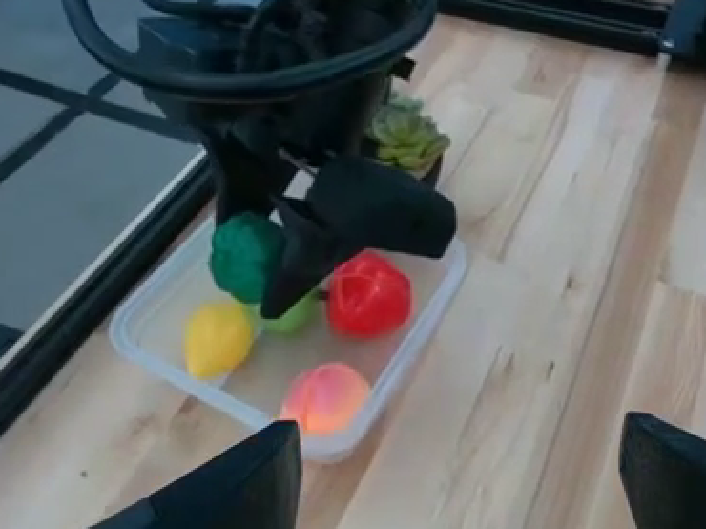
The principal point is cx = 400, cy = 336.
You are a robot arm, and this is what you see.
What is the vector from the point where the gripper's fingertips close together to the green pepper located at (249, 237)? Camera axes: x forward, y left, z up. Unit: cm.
(21.2, 8.9, 7.1)
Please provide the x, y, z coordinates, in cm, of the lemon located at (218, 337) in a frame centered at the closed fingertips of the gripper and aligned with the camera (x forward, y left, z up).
(28.2, 12.6, 1.9)
